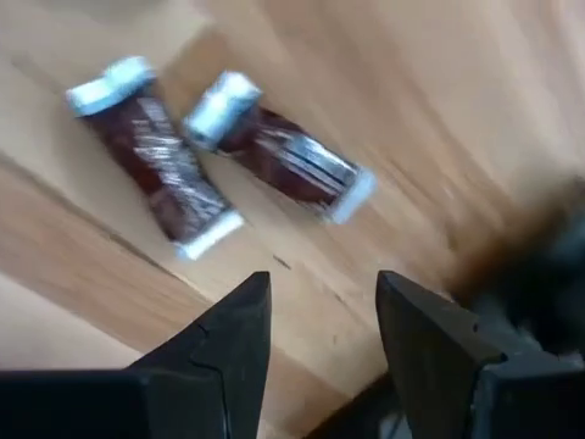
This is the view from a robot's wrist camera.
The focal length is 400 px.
Input: How far away from the viewer does the point at column 573, row 138 sit? Reply in plain English.
Output: The point at column 573, row 138 sits 20.7 cm from the camera.
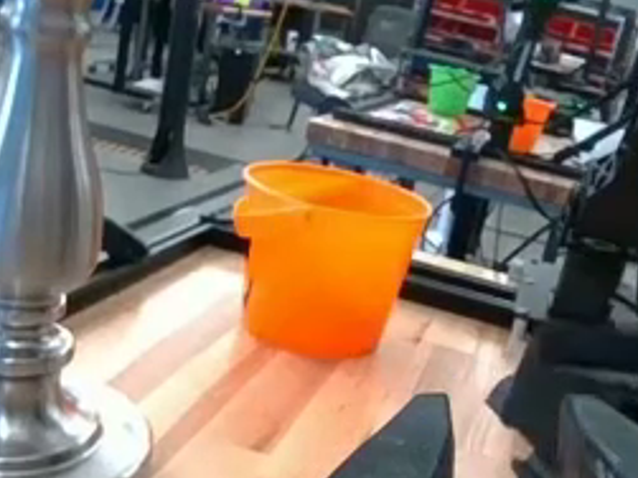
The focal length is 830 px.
Input: How far away from the viewer does the point at column 171, row 197 sit? Reply in plain English.
Output: The point at column 171, row 197 sits 460.5 cm from the camera.
